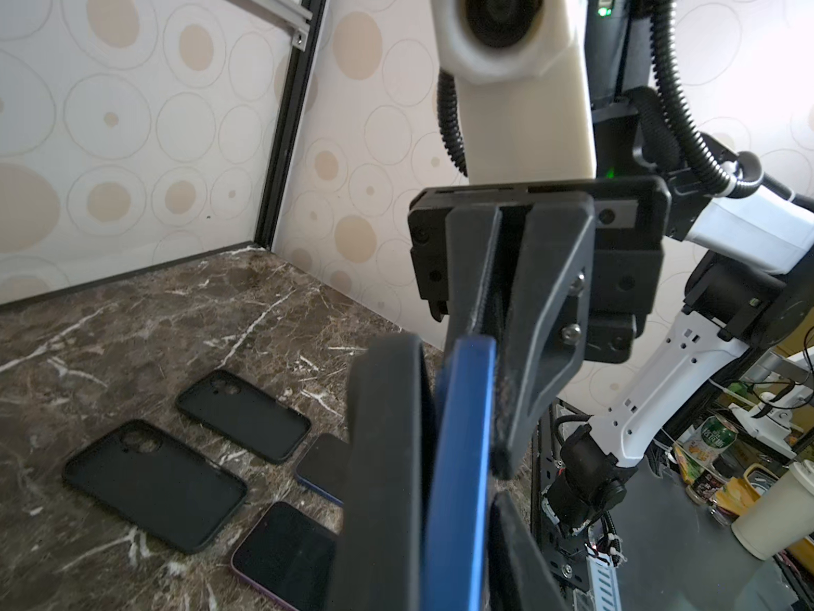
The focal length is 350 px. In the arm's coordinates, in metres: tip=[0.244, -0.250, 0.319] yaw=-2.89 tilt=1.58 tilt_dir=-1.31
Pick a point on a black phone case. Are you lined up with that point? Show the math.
Black phone case: at (162, 486)
Going straight down, the gripper lands at: (444, 514)
Gap right in the image ≈ -0.178 m
Gap up in the image ≈ 0.179 m
Image right, in the arm's axes = (cos(yaw), sin(yaw)) = (cos(-2.89), sin(-2.89)) = (-0.969, -0.249)
Image up, in the arm's axes = (-sin(yaw), cos(yaw)) = (0.249, -0.969)
Move = gap right × image right + gap up × image up = -0.178 × (-0.969, -0.249) + 0.179 × (0.249, -0.969) = (0.217, -0.129) m
New position = tip + move = (0.244, -0.250) + (0.217, -0.129) = (0.461, -0.379) m
Distance to move = √(0.217² + (-0.129)²) = 0.252 m
Lined up (within 0.02 m)? 0.252 ≥ 0.02, so no
